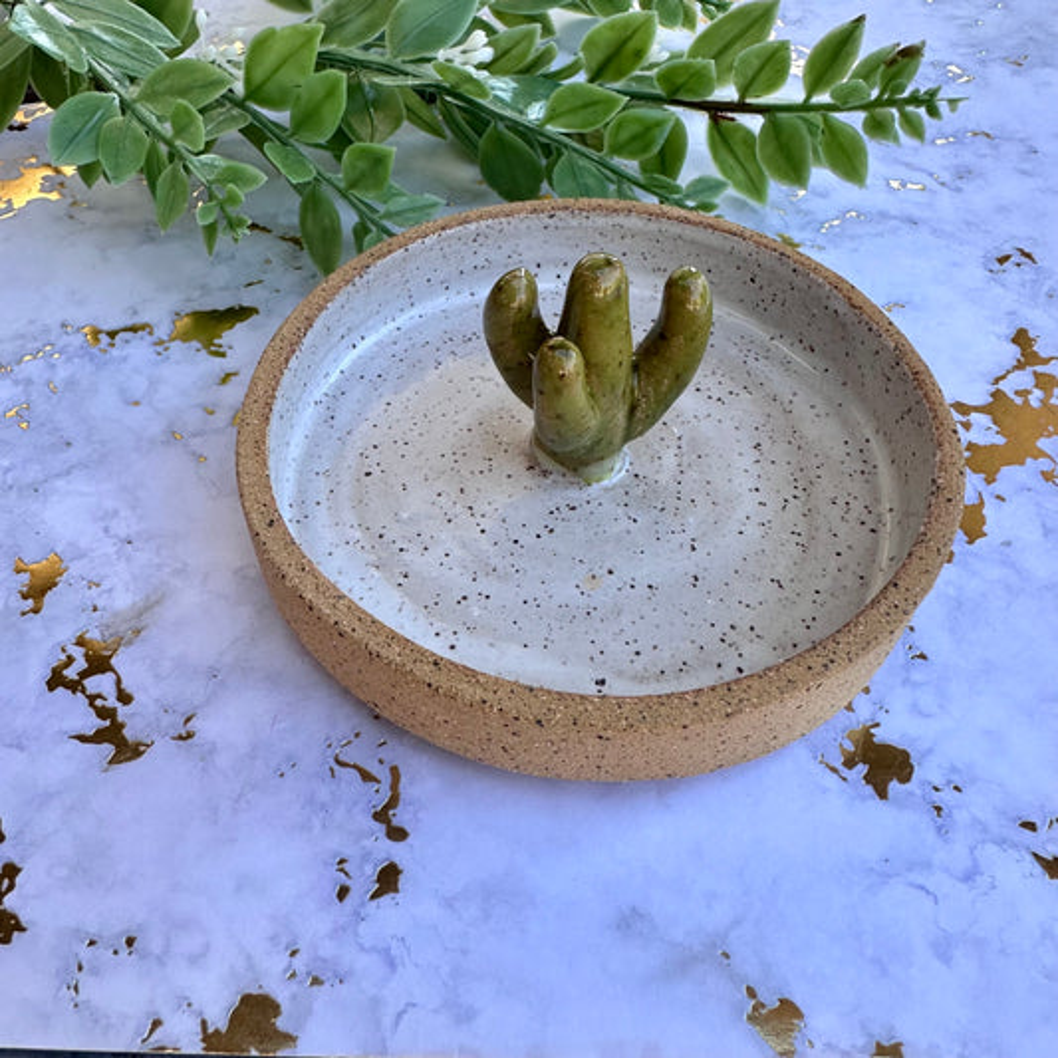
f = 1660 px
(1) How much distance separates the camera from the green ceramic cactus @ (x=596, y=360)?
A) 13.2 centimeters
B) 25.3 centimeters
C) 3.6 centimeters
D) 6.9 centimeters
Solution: B
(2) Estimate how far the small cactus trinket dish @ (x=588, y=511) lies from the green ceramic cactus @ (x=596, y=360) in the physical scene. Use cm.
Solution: 2.7 centimeters.
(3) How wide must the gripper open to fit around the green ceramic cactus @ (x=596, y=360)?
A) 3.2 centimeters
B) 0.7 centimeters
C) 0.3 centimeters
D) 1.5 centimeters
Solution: A
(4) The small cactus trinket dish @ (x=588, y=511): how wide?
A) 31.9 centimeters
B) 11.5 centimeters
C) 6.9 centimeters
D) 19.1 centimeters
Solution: B
